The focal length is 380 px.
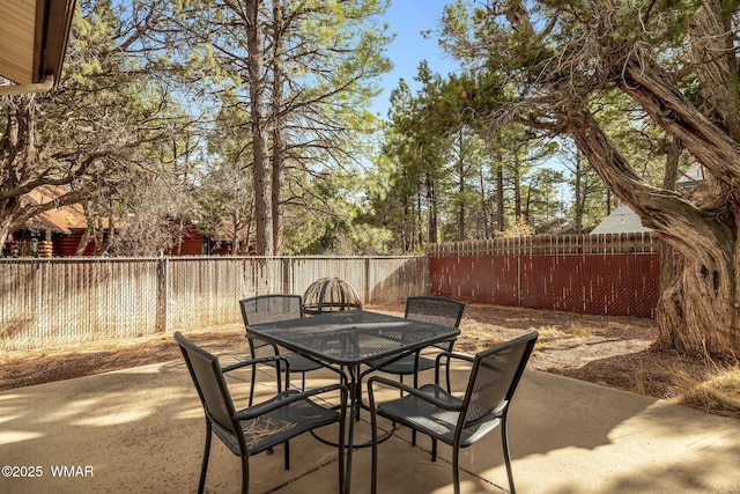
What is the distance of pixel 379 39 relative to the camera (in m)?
8.09

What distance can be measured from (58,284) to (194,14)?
16.9ft

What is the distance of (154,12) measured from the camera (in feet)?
20.7

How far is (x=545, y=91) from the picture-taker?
4590 mm

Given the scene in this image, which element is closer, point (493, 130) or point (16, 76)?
point (16, 76)

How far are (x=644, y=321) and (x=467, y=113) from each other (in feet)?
18.5

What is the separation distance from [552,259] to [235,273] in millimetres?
7023

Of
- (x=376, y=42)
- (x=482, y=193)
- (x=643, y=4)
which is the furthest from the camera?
(x=482, y=193)

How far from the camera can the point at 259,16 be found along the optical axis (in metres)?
8.73

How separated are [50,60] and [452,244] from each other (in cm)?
982

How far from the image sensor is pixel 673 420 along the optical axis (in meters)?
2.95

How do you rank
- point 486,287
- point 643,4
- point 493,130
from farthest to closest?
point 486,287 → point 493,130 → point 643,4

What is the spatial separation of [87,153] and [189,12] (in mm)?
3015

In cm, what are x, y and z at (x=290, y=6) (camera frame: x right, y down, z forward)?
(-167, -508, 812)

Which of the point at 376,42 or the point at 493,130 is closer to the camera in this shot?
the point at 493,130

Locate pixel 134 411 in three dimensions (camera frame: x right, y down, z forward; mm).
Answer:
(-1959, 1367, 3205)

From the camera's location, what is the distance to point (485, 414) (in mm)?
1972

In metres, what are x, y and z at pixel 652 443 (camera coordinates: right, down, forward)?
(1.91, 1.33, 2.60)

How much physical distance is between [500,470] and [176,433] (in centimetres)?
223

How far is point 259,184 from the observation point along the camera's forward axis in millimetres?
8828

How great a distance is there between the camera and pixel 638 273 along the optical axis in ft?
24.8

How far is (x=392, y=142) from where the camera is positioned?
392 inches

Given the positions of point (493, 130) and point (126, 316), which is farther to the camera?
point (126, 316)
